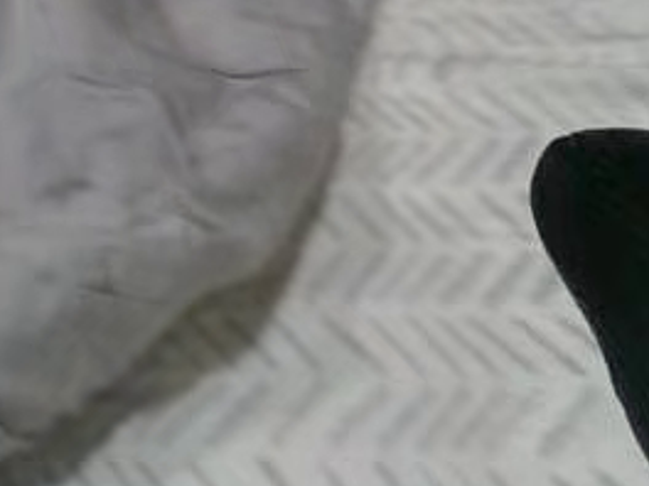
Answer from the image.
[INFO] the surface at (x=84, y=106) z-depth (cm): 44
[INFO] the surface at (x=163, y=50) → the surface at (x=6, y=109) length (cm): 8
[INFO] distance camera to the surface at (x=222, y=25) (cm): 49
[INFO] 3D distance between the surface at (x=237, y=148) and the surface at (x=84, y=106) (cm): 8
[INFO] the surface at (x=163, y=50) depth (from camera) (cm): 48
[INFO] range to the surface at (x=237, y=148) (cm): 41
